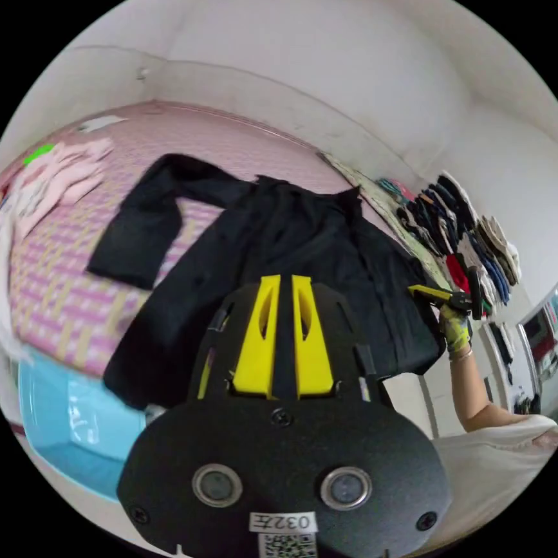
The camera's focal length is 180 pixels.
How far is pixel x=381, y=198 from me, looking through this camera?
Maybe 104.2 centimeters.
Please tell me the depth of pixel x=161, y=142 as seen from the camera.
It's roughly 42.6 centimeters from the lens.
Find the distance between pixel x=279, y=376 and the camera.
Close to 16.6 centimeters.
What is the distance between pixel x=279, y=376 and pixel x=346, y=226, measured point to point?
Approximately 39.4 centimeters.
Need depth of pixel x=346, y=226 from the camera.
Maybe 43.5 centimeters.
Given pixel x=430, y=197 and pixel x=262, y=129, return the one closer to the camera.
That's pixel x=430, y=197.
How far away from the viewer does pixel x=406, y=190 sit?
145.6 centimeters.
